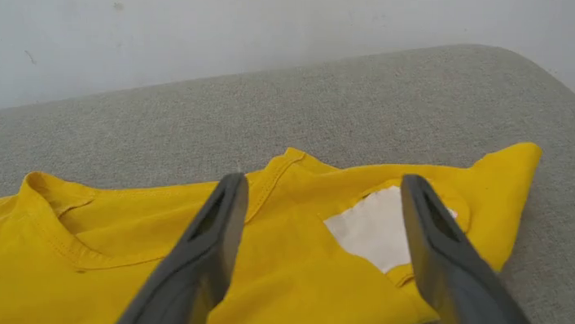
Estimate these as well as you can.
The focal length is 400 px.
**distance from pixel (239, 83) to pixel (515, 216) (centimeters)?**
27.6 cm.

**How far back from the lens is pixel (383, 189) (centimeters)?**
24.6 cm.

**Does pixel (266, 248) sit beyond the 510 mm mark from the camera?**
No.

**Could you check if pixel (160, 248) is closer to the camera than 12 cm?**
No.

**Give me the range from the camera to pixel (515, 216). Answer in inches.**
8.0 in.

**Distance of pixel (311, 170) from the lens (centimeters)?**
25.9 cm.

